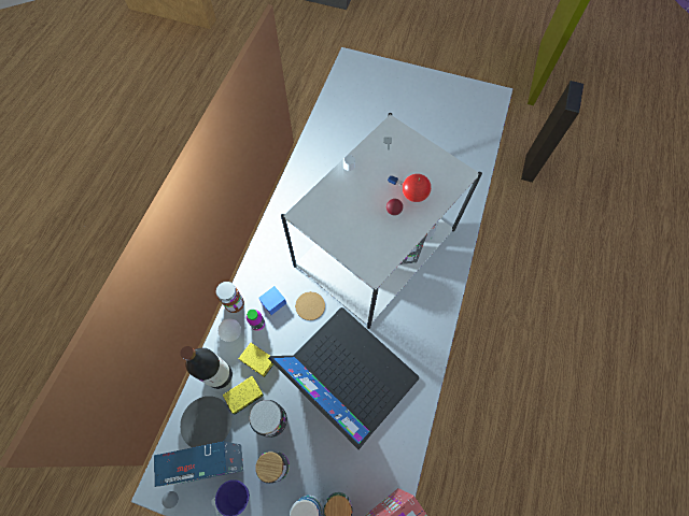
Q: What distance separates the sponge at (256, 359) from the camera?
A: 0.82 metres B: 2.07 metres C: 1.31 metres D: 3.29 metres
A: C
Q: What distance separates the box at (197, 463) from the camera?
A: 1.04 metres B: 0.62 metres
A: A
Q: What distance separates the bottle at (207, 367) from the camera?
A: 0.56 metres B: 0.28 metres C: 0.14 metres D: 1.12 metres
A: D
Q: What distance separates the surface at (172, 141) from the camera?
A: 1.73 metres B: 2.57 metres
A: B
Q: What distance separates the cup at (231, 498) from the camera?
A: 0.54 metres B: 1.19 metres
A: B
